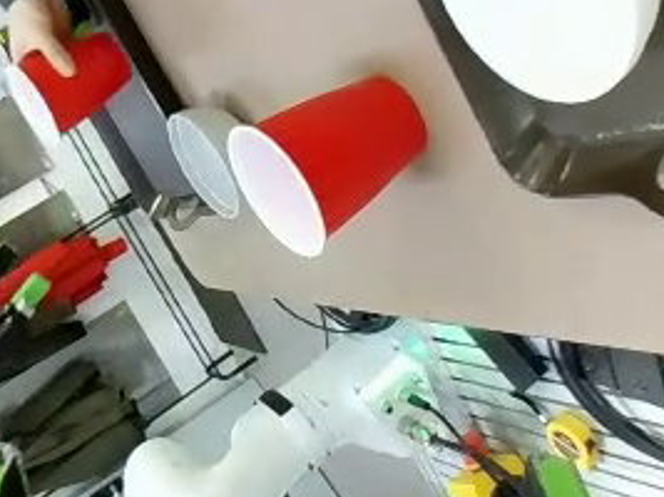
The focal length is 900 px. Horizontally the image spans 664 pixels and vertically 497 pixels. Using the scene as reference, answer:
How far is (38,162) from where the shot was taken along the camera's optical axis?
373.3 centimetres

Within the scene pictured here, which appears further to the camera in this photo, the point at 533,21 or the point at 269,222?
the point at 269,222

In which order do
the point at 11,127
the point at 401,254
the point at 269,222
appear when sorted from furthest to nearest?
1. the point at 11,127
2. the point at 401,254
3. the point at 269,222

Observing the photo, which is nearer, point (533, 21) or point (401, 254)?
point (533, 21)

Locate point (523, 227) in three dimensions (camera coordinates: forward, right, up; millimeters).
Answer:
(572, 123, 13)

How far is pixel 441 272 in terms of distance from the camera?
694 mm

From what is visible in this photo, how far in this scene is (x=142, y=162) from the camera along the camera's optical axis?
1.141 m

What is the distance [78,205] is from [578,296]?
11.407 ft

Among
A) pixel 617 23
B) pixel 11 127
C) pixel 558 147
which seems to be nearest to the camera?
pixel 617 23

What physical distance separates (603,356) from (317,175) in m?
0.404

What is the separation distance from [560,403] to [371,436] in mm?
290

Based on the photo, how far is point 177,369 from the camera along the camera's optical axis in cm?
410.3

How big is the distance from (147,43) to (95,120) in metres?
0.331

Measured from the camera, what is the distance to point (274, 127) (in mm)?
555

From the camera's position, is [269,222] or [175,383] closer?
[269,222]

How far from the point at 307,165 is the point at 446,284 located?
20.4 centimetres

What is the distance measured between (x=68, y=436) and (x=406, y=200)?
352.9 cm

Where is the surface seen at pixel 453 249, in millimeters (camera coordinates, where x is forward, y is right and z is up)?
(662, 90, -1)

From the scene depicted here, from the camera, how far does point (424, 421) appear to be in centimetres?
112.4

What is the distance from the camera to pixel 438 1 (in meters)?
0.476

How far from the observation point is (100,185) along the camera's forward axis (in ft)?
12.532

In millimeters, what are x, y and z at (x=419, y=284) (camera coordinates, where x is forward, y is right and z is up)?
(734, 71, -29)

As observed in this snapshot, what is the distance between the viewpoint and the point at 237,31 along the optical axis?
73.9 cm
